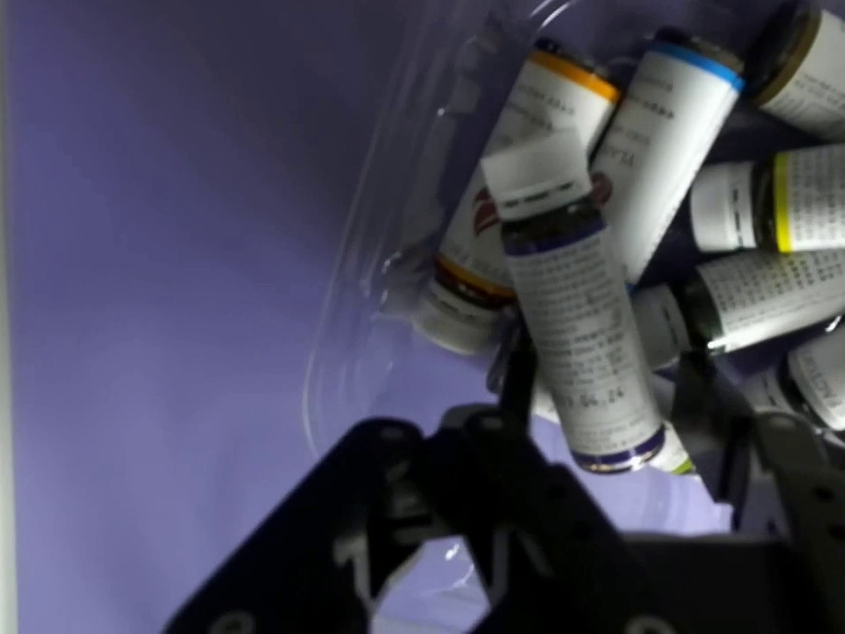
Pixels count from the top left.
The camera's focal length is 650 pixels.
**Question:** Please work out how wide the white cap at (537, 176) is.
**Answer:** Approximately 0.6 inches

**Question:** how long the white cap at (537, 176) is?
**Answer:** Approximately 0.8 inches

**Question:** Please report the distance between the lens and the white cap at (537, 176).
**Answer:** Approximately 5.3 inches

